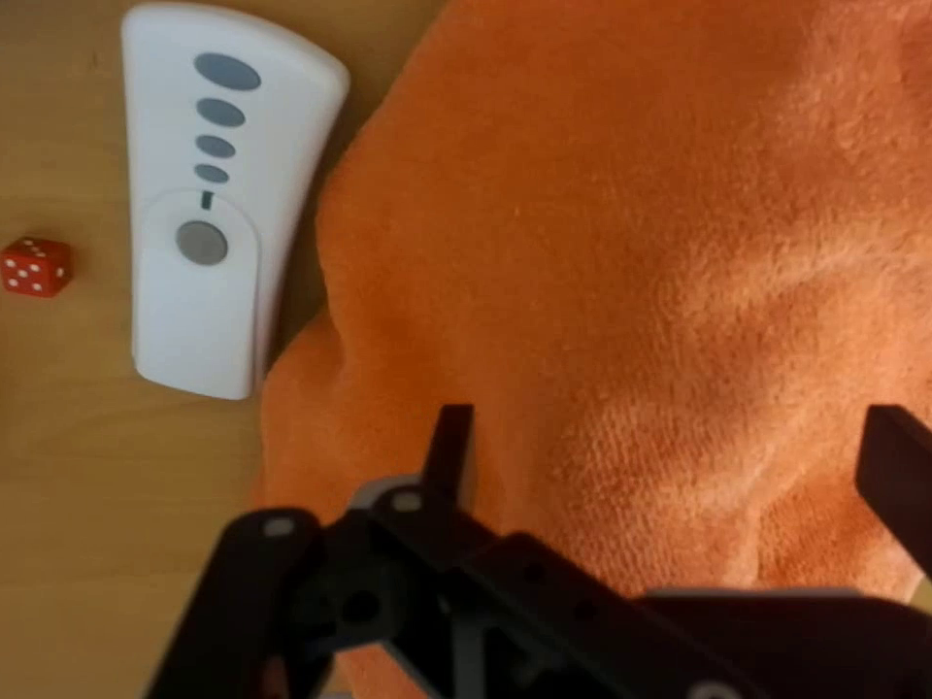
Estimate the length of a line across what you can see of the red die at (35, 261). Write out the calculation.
Actual span ≈ 2.0 cm
Opposite edges: (32, 296), (38, 238)
Span in pixels = √((38 − 32)² + (296 − 238)²) = 58 px
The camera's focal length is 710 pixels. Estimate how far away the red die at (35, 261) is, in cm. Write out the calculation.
Distance = focal length × actual span ÷ span in pixels = 710 × 2.0 ÷ 58 = 24.5 cm
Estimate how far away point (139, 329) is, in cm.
25.3
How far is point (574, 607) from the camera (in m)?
0.084
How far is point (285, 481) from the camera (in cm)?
23.5
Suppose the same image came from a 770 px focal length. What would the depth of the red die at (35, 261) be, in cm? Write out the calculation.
Distance = focal length × actual span ÷ span in pixels = 770 × 2.0 ÷ 58 = 26.6 cm
